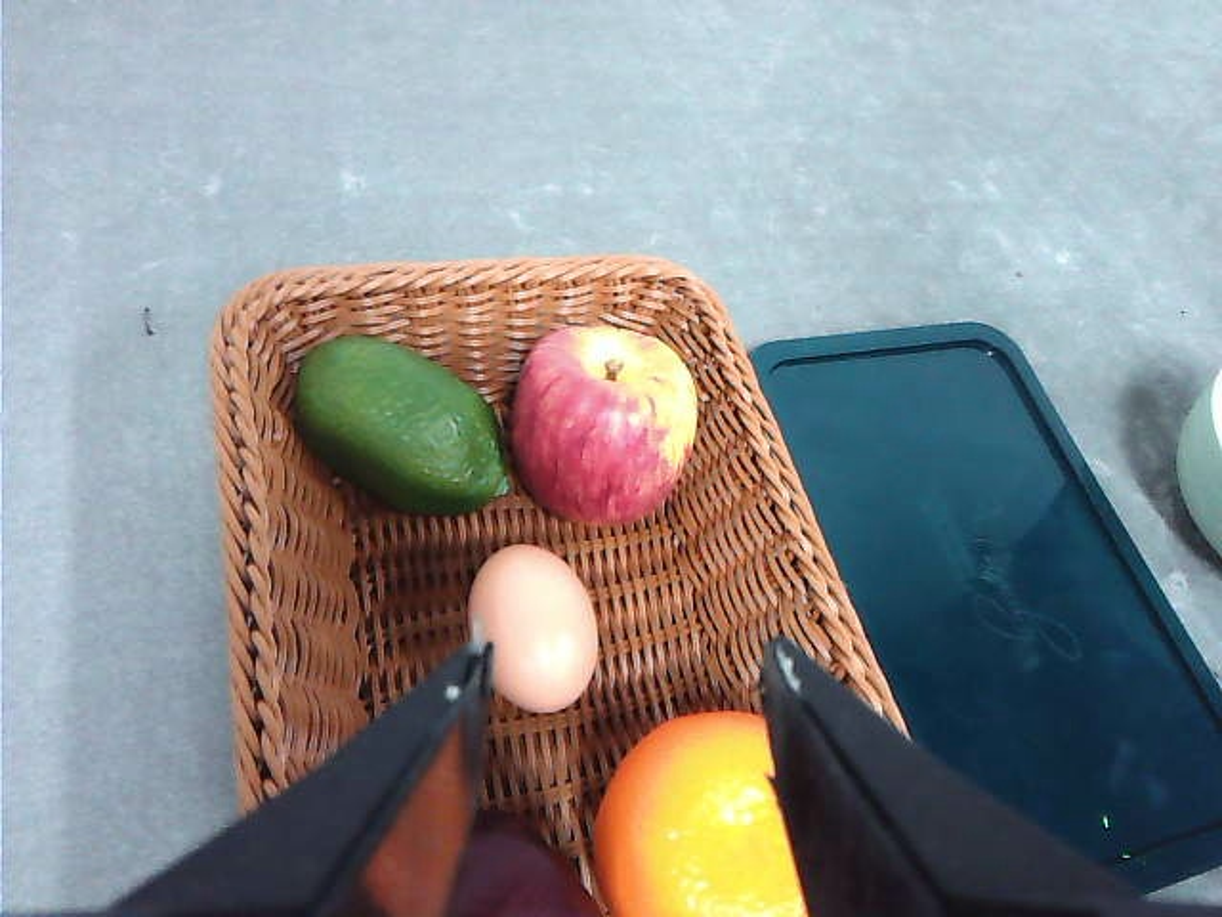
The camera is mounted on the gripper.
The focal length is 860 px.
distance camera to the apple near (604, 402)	0.302 meters.
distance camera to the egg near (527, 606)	0.291 meters.
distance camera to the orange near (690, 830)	0.246 meters.
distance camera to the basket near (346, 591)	0.314 meters.
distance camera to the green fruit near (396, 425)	0.304 meters.
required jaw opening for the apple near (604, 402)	0.068 meters.
